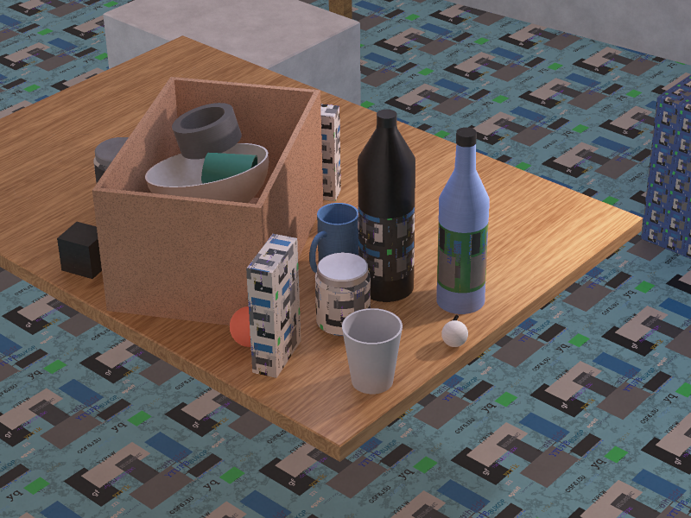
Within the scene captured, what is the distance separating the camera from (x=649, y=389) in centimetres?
350.5

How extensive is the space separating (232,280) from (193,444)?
115.5cm

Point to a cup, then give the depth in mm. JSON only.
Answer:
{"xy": [371, 348], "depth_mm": 2131}

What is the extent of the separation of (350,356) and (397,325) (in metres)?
0.081

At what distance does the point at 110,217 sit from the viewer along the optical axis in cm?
227.2

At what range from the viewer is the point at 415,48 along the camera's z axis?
197.72 inches

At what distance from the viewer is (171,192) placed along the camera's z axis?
233.1 centimetres

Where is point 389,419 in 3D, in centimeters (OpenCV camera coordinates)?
(6.3, 23.0, 217.3)

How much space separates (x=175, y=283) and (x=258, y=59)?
1.614 m

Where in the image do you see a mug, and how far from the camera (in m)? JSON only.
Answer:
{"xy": [335, 231], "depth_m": 2.376}

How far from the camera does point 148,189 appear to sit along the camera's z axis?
2483 millimetres

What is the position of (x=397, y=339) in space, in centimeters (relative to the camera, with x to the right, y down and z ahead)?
(7.4, 11.5, 214.8)

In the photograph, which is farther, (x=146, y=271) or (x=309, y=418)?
(x=146, y=271)

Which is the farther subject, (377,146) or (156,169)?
(156,169)

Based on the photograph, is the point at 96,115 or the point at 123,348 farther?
the point at 123,348

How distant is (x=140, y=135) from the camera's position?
241.2 centimetres

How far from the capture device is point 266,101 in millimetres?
2536

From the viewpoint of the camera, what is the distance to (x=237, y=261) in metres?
2.266

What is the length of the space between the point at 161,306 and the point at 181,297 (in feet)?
0.138
